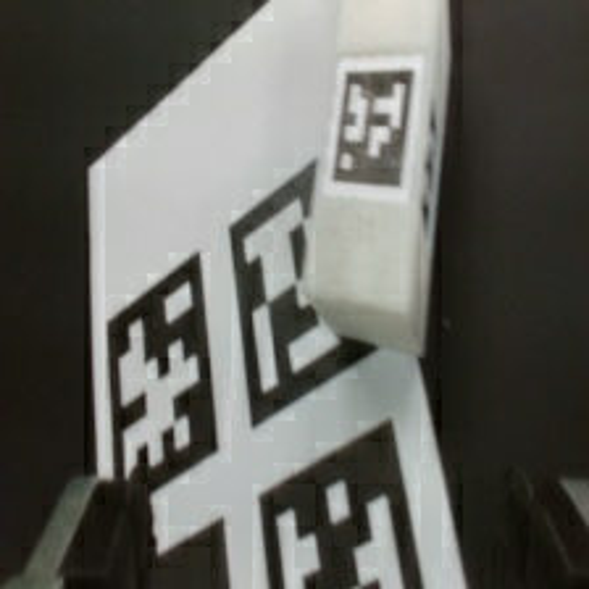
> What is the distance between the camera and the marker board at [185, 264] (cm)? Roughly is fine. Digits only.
17
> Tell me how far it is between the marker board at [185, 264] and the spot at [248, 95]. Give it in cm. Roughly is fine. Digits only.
5
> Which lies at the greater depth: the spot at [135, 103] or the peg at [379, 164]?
spot at [135, 103]
